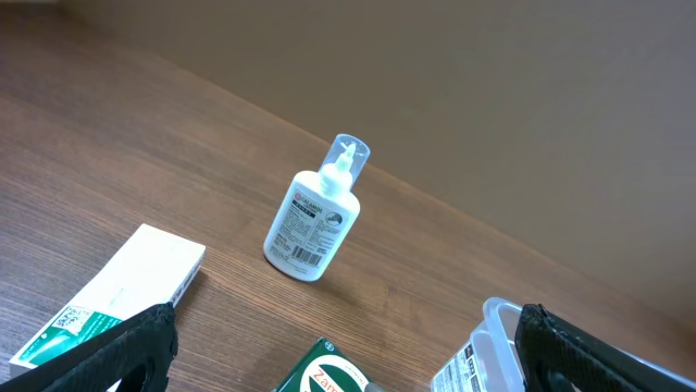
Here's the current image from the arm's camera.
> From what the wrist cam shows, up or down to be dead-on the green packet at x=324, y=374?
(1) up
(2) down
2
> Where does the white carton at x=144, y=279 sit, left or right, with respect to the gripper?
(1) left
(2) right
1
> Which side of the fingers is the green packet at x=324, y=374 on, and how far over?
left by 16 millimetres
> What's the approach distance from the fingertips to the white carton at x=144, y=279?
(1) 114 millimetres
(2) 75 millimetres
1
